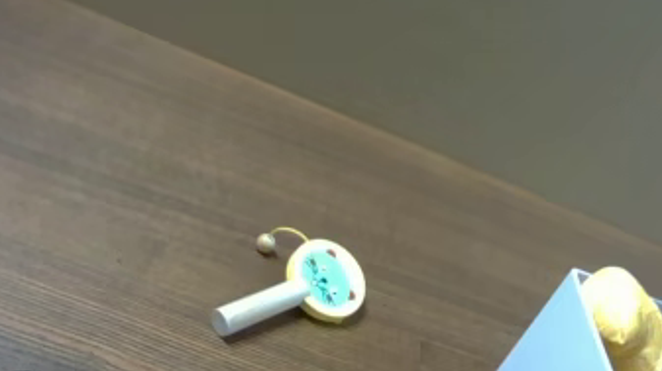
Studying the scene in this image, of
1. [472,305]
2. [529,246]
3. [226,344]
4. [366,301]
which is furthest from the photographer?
[529,246]

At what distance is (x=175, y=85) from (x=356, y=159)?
6.47 inches

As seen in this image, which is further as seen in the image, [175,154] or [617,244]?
[617,244]

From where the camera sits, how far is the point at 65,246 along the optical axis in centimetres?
34.1

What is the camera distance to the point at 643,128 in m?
0.590

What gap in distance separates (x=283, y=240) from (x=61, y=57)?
0.242 metres

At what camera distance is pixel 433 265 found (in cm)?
45.8

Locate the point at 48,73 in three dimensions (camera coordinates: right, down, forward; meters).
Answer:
(-0.209, -0.083, 0.481)

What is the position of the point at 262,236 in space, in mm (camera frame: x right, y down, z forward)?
(-42, 32, 400)

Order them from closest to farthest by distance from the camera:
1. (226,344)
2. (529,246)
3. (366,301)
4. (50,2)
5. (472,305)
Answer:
(226,344) < (366,301) < (472,305) < (529,246) < (50,2)

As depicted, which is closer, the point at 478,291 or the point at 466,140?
the point at 478,291

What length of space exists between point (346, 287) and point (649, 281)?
347mm

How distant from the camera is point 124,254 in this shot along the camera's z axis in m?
0.353

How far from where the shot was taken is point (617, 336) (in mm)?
298

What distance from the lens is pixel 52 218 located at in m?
0.354

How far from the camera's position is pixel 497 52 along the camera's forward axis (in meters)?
0.572

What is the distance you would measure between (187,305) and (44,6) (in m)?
0.366

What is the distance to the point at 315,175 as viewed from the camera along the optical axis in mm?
502

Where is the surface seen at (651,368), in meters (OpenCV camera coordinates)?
(0.155, 0.088, 0.301)

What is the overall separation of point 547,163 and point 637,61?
4.93 inches

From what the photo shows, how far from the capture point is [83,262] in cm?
33.6

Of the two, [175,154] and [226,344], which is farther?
[175,154]

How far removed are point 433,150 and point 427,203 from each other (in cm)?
10.7
